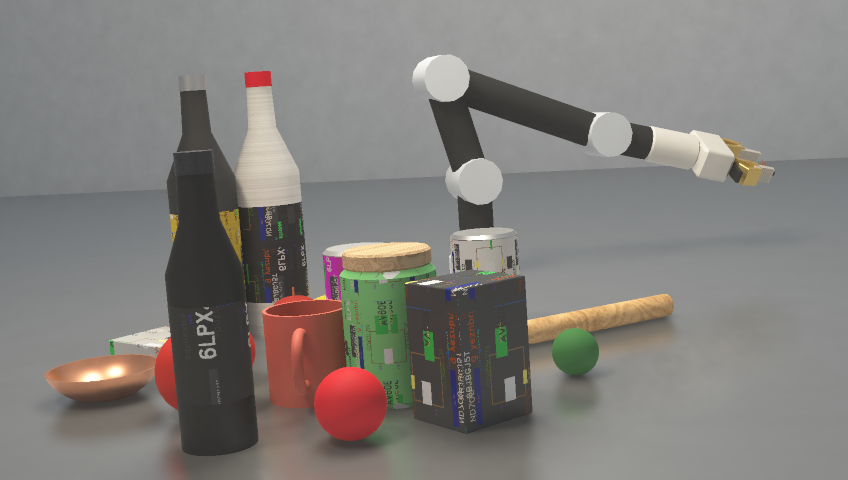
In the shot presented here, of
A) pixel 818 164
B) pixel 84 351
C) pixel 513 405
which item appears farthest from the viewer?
pixel 818 164

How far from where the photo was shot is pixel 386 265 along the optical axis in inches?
35.93

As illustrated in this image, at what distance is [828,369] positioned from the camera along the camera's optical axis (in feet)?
3.16

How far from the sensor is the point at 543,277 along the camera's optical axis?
1530mm

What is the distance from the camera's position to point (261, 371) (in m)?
1.10

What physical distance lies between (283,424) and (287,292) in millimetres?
358

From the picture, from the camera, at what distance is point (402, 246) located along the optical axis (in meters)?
0.95

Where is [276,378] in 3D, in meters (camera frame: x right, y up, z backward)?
(-0.129, -0.121, -0.961)

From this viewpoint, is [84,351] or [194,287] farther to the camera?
[84,351]

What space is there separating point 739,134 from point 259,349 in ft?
7.96

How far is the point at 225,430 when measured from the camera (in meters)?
0.84

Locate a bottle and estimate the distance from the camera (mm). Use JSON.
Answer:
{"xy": [268, 208], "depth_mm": 1236}

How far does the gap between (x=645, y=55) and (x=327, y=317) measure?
8.482 ft

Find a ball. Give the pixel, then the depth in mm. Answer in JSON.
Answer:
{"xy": [350, 404], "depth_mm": 824}

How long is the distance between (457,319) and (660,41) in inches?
104.82

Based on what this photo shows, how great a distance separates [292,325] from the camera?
945 mm

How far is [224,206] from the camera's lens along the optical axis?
121.0cm

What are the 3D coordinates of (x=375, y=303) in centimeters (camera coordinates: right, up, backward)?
(-4.0, -5.3, -91.5)

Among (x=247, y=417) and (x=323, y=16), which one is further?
(x=323, y=16)
